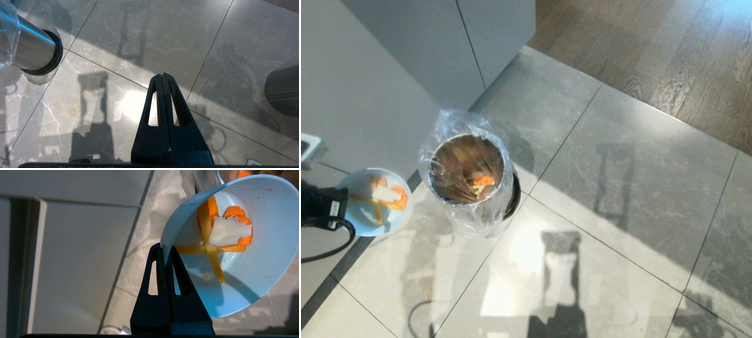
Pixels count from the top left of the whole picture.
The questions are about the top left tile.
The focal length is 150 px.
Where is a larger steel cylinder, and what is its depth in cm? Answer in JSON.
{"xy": [284, 88], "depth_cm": 53.0}
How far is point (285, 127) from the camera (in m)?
0.590
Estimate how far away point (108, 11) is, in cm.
71.4
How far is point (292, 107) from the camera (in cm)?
53.0
